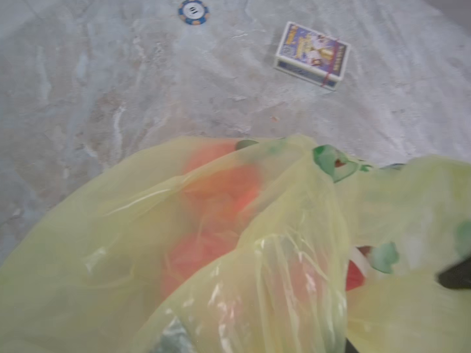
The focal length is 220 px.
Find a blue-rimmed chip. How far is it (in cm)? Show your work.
Pixel: (193, 12)
Opposite edges: (178, 12), (209, 12)
Span in pixels = 209 − 178 = 31 px
Physical span ≈ 4.0 cm
Depth = focal length × physical span / span in pixels = 220 × 4.0 / 31 = 28.4 cm
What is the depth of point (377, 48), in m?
0.32
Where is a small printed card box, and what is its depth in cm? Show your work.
Pixel: (313, 55)
Opposite edges: (279, 43), (344, 69)
Span in pixels = √((344 − 279)² + (69 − 43)²) = 70 px
Physical span ≈ 9.1 cm
Depth = focal length × physical span / span in pixels = 220 × 9.1 / 70 = 28.6 cm
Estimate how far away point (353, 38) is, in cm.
31.4
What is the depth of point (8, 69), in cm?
24.1
